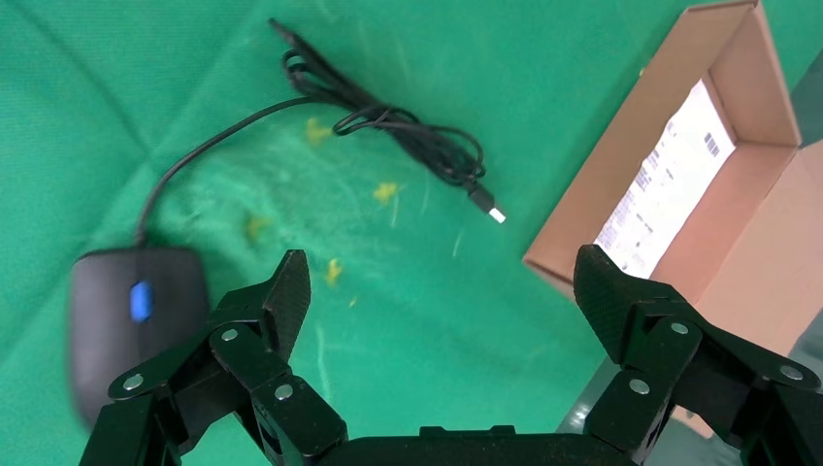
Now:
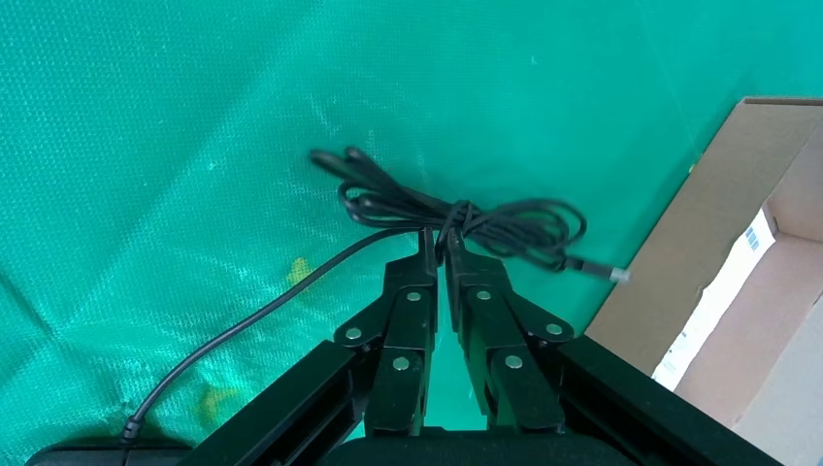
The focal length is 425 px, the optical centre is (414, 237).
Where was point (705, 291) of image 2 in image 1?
[645, 164]
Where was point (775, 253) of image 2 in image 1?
[736, 160]
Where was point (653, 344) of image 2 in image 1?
[604, 210]
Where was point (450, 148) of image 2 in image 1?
[422, 38]
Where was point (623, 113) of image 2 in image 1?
[570, 18]
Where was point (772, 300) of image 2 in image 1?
[730, 198]
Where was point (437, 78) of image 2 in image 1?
out of view
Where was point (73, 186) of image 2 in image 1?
[159, 47]
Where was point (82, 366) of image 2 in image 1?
[167, 182]
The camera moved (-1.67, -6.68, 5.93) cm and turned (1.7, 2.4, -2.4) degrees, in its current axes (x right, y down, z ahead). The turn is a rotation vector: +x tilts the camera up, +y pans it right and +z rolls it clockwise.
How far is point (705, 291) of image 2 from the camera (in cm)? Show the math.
In image 1: (645, 164)
Lens distortion: small
With the camera's turn undone = (645, 164) rotated by (-1.7, -2.4, 2.4) degrees = (624, 187)
Disparity in y = 187 - 291 = -104 px
Pixels from centre = 187 - 237 = -50 px
Depth = (focal length * move down - pixels from centre * move ahead) / disparity = (425 * (-6.68) - (-50) * 5.93) / (-104) = (-2839 - (-296.5)) / (-104) = -2542.5 / (-104) = 24.4 cm
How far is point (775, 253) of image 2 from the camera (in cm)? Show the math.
In image 1: (736, 160)
Lens distortion: small
With the camera's turn undone = (736, 160) rotated by (-1.7, -2.4, 2.4) degrees = (710, 188)
Disparity in x = 710 - 775 = -65 px
Pixels from centre = 710 - 414 = 296 px
Depth = (focal length * move right - pixels from centre * move ahead) / disparity = (425 * (-1.67) - 296 * 5.93) / (-65) = (-709.75 - 1755.28) / (-65) = -2465.03 / (-65) = 37.9 cm
